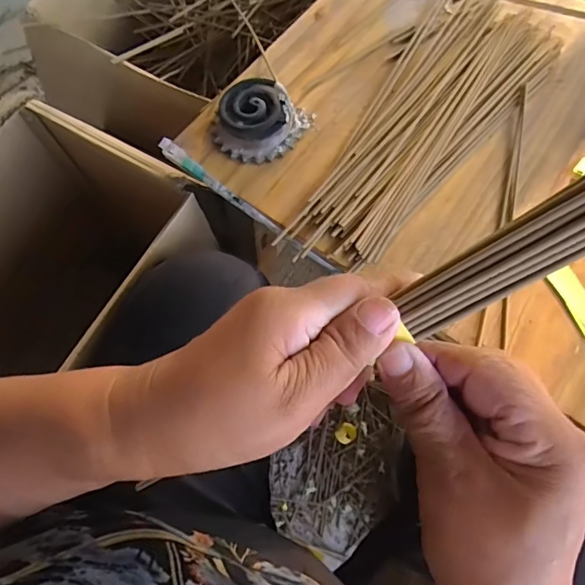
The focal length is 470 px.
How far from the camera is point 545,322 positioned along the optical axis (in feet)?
1.29

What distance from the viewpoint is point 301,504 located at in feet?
2.43

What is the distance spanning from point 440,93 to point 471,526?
0.42 m

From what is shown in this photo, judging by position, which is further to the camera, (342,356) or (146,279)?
(146,279)

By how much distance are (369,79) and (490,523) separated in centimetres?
44.6

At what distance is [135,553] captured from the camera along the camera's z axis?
0.698 ft

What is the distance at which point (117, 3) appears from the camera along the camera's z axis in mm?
698

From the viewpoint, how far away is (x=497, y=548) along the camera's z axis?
15.5 cm

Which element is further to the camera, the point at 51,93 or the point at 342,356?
the point at 51,93

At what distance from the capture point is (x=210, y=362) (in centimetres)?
17.1

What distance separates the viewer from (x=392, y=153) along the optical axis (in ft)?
1.46

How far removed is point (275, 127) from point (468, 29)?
0.25m

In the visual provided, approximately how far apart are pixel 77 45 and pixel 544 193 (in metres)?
0.54

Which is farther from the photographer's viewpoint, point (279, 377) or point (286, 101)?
point (286, 101)

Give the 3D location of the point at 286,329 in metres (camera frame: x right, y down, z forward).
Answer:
(-0.002, 0.013, 0.173)

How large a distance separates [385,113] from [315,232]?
15.0 cm

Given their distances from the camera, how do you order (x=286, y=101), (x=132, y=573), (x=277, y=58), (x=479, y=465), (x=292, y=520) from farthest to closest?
1. (x=292, y=520)
2. (x=277, y=58)
3. (x=286, y=101)
4. (x=132, y=573)
5. (x=479, y=465)

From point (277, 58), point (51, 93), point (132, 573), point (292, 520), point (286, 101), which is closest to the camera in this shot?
point (132, 573)

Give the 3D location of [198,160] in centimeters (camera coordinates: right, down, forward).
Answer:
(-9.0, -12.7, 45.5)

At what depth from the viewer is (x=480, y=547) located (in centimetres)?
15.8

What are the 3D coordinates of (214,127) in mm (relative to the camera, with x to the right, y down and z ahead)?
(-76, -161, 461)

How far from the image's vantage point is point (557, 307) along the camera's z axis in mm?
399

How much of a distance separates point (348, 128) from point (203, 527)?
1.241 ft
